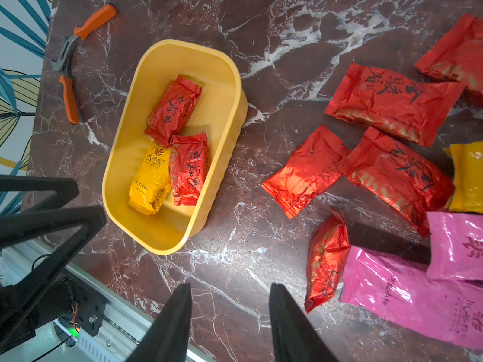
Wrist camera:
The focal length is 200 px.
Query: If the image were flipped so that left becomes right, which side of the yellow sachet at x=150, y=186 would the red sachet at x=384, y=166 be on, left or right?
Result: left
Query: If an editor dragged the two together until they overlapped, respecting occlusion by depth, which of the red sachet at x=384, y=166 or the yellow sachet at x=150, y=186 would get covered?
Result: the yellow sachet
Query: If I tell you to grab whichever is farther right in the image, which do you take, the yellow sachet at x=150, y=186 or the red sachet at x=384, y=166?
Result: the red sachet
